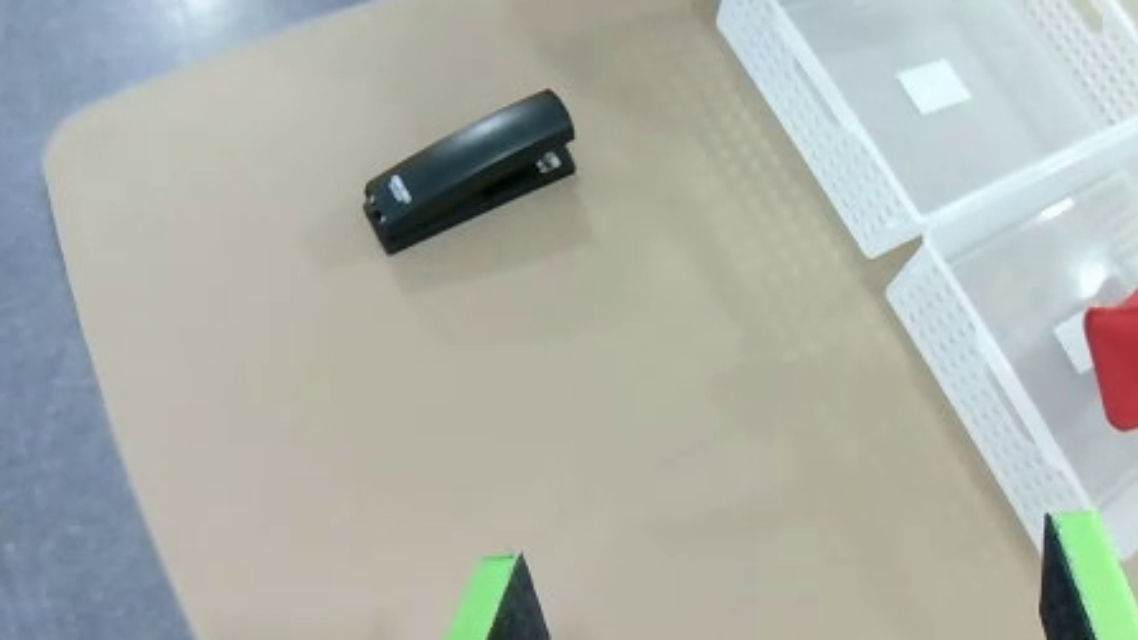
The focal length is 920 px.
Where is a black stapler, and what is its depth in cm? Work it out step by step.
Pixel: (511, 153)
Edge pixels: (369, 216), (573, 125)
Size in pixels = sqrt((573 - 369)^2 + (216 - 125)^2) = 223 px
Physical size: about 11.7 cm
Depth = focal length * physical size / size in pixels = 920 * 11.7 / 223 = 48.3 cm
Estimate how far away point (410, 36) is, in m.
0.53
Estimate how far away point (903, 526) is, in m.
0.50
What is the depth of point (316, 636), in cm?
39.4
